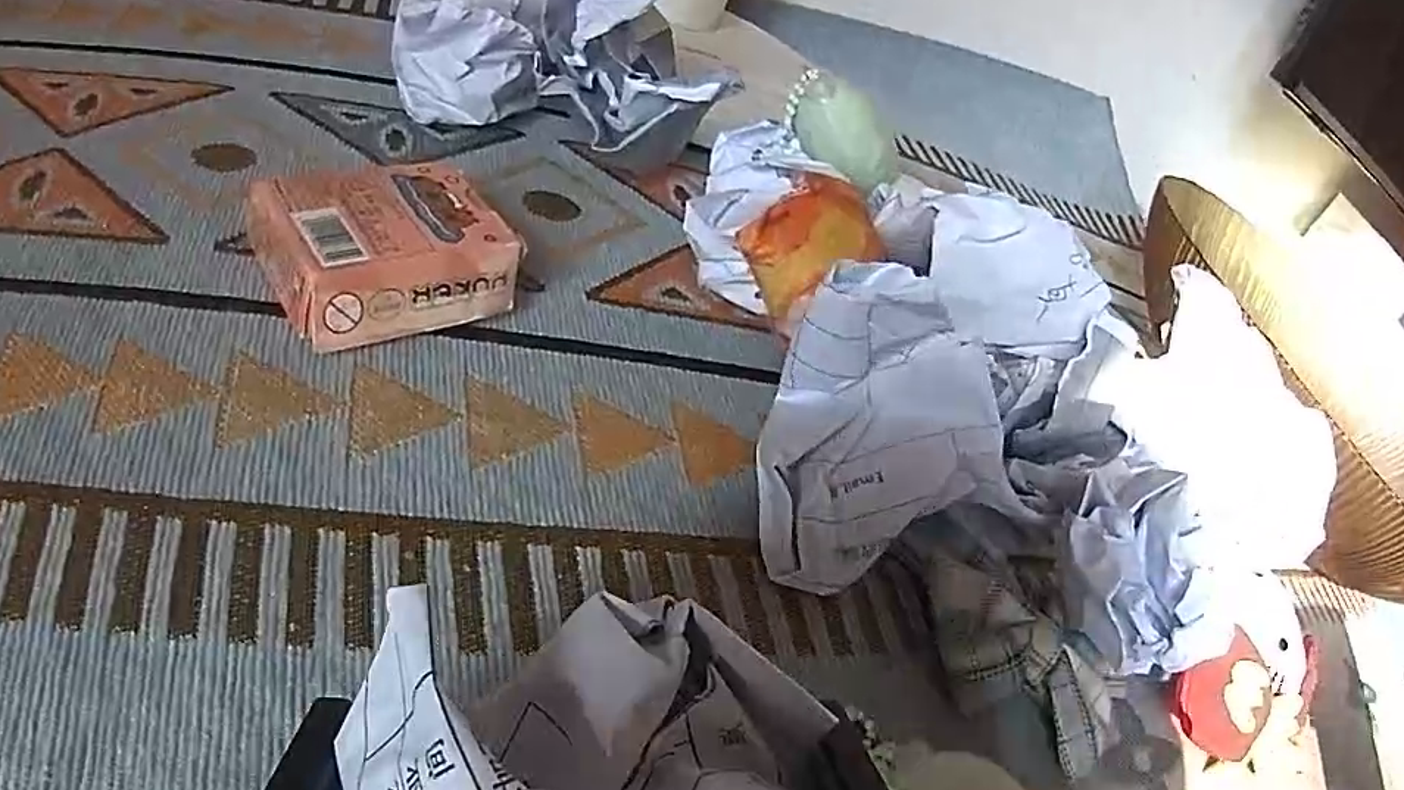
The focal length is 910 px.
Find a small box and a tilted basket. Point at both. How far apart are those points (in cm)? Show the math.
Small box: at (383, 255), depth ≈ 19.3 cm
Tilted basket: at (1317, 417), depth ≈ 20.1 cm
Offset in the image plane ≈ 26.5 cm
Depth offset = 20.1 - 19.3 = 0.8 cm
Total distance = √(offset in the image plane² + depth offset²) = √(26.5² + 0.8²) = 26.5 cm
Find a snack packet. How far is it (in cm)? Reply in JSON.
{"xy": [810, 240], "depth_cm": 19.6}
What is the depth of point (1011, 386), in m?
0.219
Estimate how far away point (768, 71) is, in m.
0.372
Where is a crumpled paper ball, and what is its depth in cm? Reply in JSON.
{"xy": [537, 41], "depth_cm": 25.6}
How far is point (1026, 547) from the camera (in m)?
0.224
